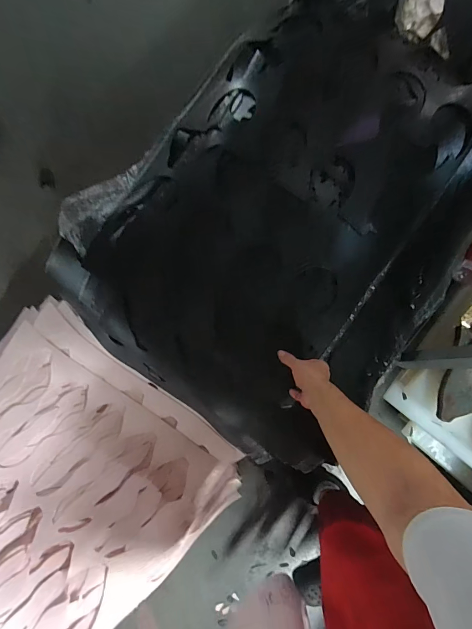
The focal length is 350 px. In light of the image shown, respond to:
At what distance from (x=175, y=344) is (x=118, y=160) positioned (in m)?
0.758

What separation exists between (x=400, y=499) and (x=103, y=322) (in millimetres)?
594

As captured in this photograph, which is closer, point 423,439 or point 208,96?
point 208,96

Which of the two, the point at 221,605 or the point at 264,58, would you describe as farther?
the point at 221,605

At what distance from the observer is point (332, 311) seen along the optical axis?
661 mm

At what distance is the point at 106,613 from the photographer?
29.30 inches

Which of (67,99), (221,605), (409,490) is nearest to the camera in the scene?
(409,490)

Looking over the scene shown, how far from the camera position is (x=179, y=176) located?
69.5 centimetres

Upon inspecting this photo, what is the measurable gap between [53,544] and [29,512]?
0.301 feet

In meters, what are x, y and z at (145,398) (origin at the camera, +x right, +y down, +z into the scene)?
(-0.205, 0.197, 0.799)

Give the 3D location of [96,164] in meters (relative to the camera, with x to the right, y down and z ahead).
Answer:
(-0.415, -0.442, 1.149)

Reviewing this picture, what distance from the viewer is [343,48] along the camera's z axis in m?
0.724

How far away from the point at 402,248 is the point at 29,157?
1046 mm

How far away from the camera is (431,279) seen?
2.284 ft

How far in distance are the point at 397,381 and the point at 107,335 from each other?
65.0 centimetres

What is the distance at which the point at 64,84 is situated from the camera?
3.697 feet

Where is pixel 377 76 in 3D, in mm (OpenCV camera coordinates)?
(277, -452, 706)

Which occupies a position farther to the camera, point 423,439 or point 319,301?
point 423,439

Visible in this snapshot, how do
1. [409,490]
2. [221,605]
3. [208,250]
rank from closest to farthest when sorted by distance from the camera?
[409,490] → [208,250] → [221,605]

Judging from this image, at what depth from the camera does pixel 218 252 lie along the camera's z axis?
0.635m

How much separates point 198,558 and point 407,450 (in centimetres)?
86.4

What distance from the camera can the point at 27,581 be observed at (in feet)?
2.384

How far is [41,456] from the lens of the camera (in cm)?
79.6
